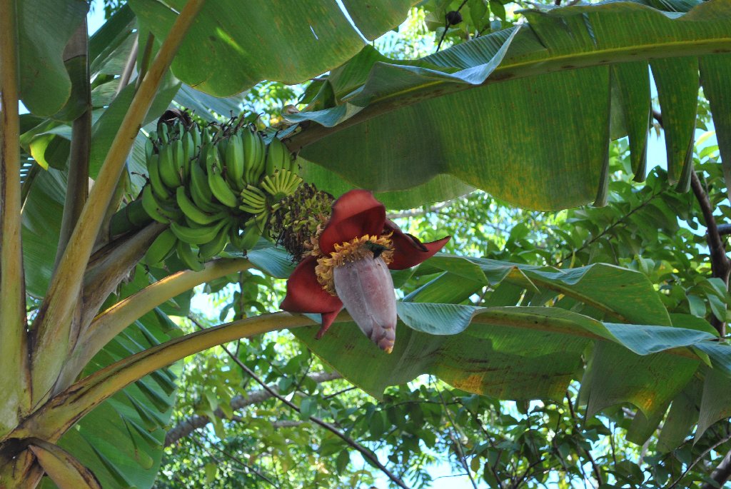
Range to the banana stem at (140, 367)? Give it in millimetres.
2415 millimetres.

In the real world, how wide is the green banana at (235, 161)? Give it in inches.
1.6 inches.

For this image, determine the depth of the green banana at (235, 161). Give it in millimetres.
2459 millimetres.

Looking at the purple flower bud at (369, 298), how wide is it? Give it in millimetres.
100 millimetres.

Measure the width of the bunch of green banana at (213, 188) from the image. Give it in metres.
0.349 metres.

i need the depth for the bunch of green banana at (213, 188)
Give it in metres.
2.439 metres.

